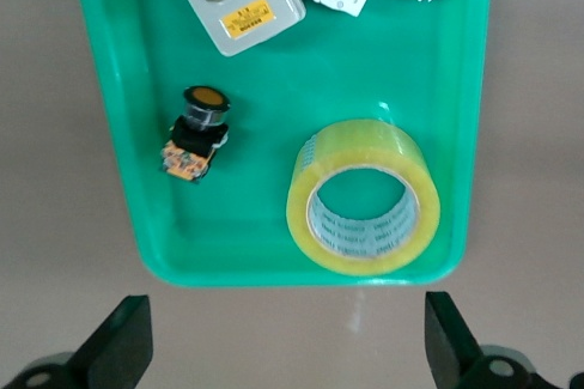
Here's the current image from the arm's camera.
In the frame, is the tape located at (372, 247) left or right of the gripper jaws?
Right

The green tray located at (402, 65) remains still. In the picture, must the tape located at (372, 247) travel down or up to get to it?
Up

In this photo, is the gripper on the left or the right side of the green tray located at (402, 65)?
Left

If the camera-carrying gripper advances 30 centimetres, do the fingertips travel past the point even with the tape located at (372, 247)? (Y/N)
Y

